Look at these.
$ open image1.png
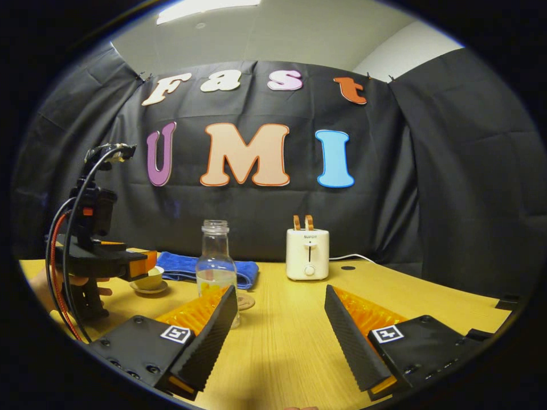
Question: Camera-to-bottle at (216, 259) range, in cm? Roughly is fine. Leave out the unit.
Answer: 24

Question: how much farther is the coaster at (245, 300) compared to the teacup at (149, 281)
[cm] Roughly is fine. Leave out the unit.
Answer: 6

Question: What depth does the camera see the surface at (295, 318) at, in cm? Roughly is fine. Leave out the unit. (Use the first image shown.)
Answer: 27

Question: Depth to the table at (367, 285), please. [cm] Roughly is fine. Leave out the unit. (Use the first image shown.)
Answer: 41

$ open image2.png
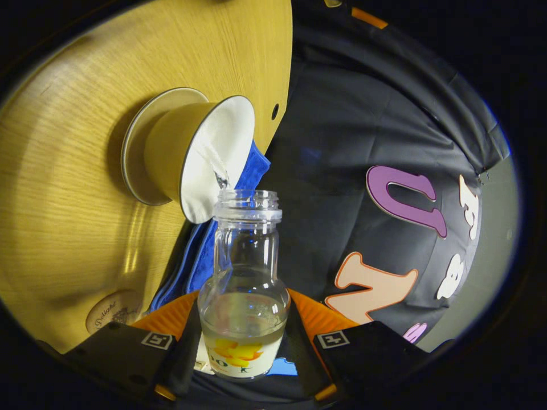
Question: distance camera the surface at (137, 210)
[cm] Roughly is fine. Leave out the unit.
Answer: 13

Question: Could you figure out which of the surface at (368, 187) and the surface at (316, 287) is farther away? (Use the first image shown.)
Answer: surface at (368, 187)

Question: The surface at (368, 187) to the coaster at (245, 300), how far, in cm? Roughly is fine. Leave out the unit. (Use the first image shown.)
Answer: 71

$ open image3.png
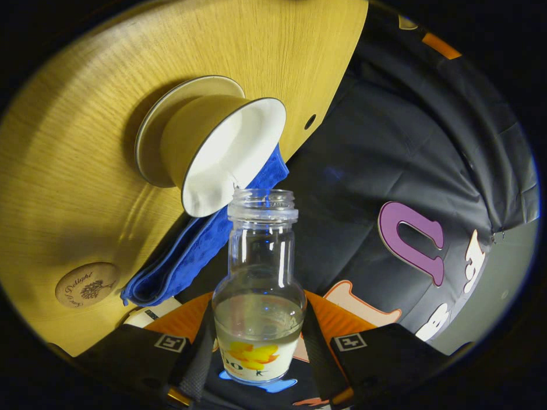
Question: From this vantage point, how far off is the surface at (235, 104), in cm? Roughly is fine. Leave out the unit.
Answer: 8

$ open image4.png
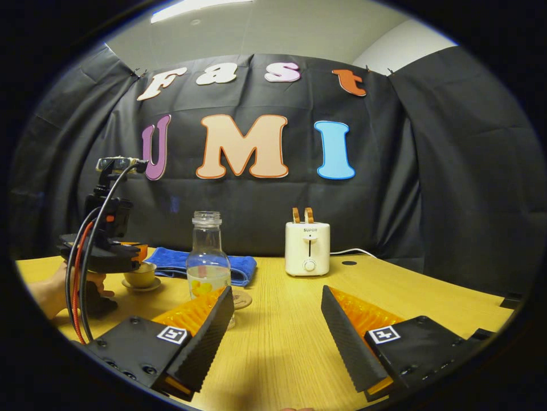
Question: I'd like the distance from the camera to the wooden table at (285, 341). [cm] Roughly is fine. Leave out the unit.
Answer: 18

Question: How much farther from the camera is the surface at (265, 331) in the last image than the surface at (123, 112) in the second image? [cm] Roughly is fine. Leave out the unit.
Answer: 14

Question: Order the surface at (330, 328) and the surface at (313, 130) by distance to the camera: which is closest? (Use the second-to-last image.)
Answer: surface at (330, 328)

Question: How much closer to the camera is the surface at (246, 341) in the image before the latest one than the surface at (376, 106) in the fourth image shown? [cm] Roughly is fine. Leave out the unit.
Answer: 65

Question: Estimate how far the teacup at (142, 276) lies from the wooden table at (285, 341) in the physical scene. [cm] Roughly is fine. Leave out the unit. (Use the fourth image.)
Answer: 29

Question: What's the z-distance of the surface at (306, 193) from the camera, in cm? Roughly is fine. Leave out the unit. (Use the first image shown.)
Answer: 75

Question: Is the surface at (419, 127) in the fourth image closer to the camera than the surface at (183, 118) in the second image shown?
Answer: no

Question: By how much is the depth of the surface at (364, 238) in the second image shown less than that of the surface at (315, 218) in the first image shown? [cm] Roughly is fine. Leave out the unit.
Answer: 24

